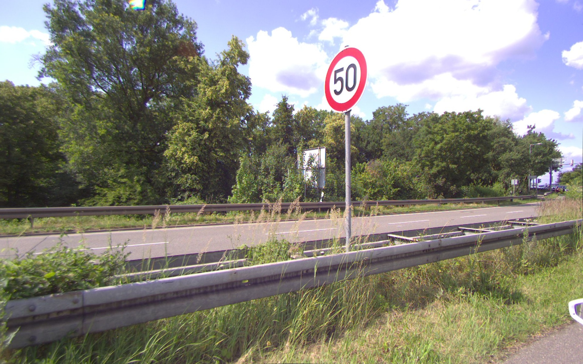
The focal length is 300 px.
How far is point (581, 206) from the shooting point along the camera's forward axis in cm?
701

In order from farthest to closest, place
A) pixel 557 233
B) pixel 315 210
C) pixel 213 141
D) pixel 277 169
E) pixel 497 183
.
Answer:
pixel 497 183 → pixel 213 141 → pixel 277 169 → pixel 315 210 → pixel 557 233

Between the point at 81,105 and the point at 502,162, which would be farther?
the point at 502,162

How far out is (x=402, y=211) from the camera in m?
18.4

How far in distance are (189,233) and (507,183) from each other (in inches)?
1626

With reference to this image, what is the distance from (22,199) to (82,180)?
555 cm

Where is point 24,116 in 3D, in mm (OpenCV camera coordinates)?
(-19404, -4655, 21523)

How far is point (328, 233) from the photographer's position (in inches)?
360

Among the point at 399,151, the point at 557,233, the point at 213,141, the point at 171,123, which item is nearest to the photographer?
the point at 557,233

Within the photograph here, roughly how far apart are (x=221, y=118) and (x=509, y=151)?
37772mm

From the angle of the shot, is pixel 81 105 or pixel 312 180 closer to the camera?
pixel 312 180

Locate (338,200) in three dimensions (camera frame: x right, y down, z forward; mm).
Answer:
(2575, 886, 17154)

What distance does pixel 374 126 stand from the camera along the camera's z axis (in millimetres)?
60088

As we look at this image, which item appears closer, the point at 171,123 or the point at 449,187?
the point at 171,123

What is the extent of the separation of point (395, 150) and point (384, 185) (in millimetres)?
29424

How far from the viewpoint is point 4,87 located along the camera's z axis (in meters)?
24.2

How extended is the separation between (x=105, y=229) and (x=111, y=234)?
1719mm

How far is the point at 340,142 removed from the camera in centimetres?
4563

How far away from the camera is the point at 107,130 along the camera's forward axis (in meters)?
19.2

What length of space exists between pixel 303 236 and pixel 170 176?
645 inches

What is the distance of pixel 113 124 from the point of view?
20.2m

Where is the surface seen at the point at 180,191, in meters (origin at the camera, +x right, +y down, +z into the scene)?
(-7.44, 0.45, 19.63)

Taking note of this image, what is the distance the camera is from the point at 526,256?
5.40 metres
